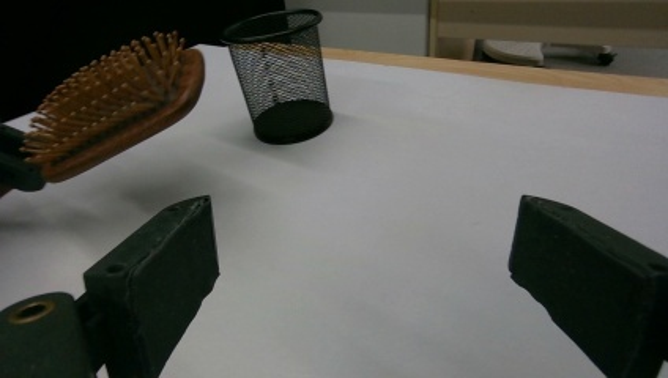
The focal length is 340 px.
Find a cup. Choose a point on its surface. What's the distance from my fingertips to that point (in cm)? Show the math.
Where the fingertips would meet: at (360, 208), depth ~ 11.2 cm
Cup: at (271, 41), depth ~ 26.7 cm
Forward = object depth - fingertip depth = 26.7 - 11.2 = 15.5 cm
Right of the fingertips ~ -5.7 cm
Down from the fingertips ~ -12.1 cm
Distance = sqrt(forward**2 + right**2 + down**2) = sqrt(15.5**2 + (-5.7)**2 + (-12.1)**2) = 20.5 cm
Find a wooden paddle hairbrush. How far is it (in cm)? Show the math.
Pixel: (131, 93)
Opposite edges: (21, 153), (202, 55)
Span in the image = sqrt((202 - 21)**2 + (153 - 55)**2) = 206 px
Actual span ~ 14.0 cm
Distance from the camera = focal length * actual span / span in the image = 340 * 14.0 / 206 = 23.1 cm
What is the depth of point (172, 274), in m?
0.07
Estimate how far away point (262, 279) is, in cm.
20.4
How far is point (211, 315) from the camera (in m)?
0.19
